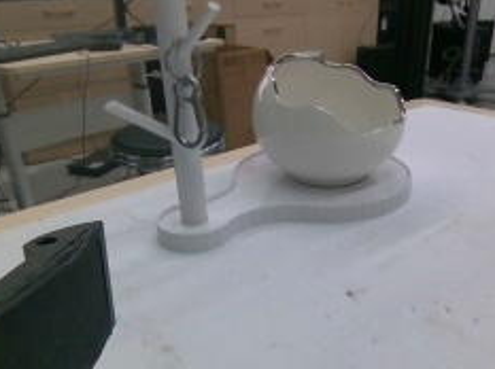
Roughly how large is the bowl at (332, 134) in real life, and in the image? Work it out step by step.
Real span ≈ 12.6 cm
Opposite edges: (257, 88), (390, 155)
Apparent span = √((390 - 257)² + (155 - 88)²) = 149 px
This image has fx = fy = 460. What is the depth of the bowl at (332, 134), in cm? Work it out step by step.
Distance = focal length · real span / apparent span = 460 · 12.6 / 149 = 38.9 cm
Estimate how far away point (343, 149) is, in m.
0.371
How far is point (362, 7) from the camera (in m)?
3.607
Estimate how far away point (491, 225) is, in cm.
37.4
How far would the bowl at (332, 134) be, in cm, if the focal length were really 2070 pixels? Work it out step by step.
Distance = focal length · real span / apparent span = 2070 · 12.6 / 149 = 175.0 cm
